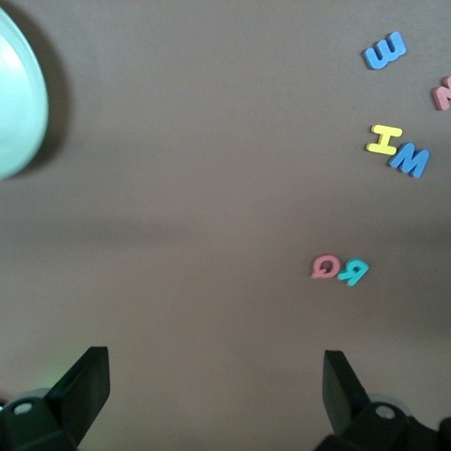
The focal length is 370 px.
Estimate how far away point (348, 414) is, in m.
0.12
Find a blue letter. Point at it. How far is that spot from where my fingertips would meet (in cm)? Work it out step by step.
Where the fingertips would meet: pixel (216, 367), depth ≈ 16.4 cm
Blue letter: pixel (409, 160), depth ≈ 41.0 cm
Ahead = object depth - fingertip depth = 41.0 - 16.4 = 24.6 cm
Right of the fingertips ≈ 20.2 cm
Down from the fingertips ≈ -14.1 cm
Total distance = √(ahead² + right² + down²) = √(24.6² + 20.2² + (-14.1)²) = 34.8 cm
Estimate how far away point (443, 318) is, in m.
0.50
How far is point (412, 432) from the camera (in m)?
0.10
